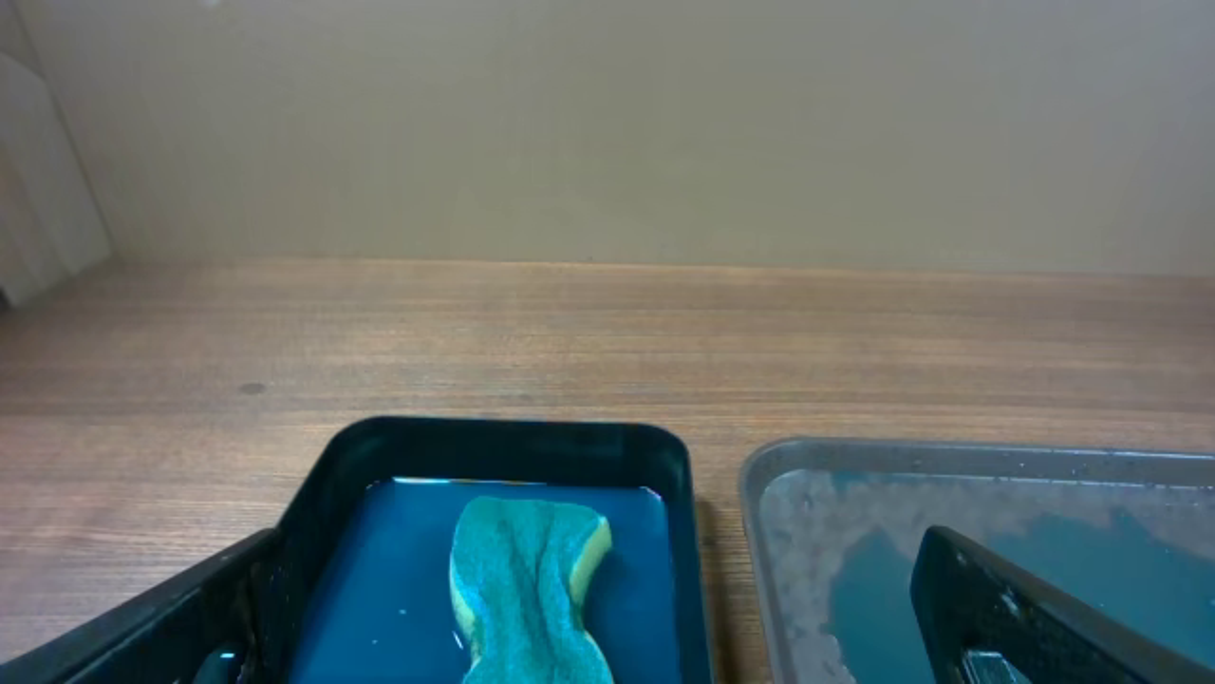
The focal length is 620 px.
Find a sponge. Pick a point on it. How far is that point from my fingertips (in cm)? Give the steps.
Where the fingertips would meet: at (601, 562), depth ≈ 9.5 cm
Sponge: at (528, 548), depth ≈ 26.9 cm
Forward = object depth - fingertip depth = 26.9 - 9.5 = 17.4 cm
Right of the fingertips ≈ -3.4 cm
Down from the fingertips ≈ 5.6 cm
Straight-line distance = √(forward² + right² + down²) = √(17.4² + (-3.4)² + 5.6²) = 18.6 cm
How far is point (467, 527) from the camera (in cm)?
27.7
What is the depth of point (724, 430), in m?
0.39
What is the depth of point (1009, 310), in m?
0.54
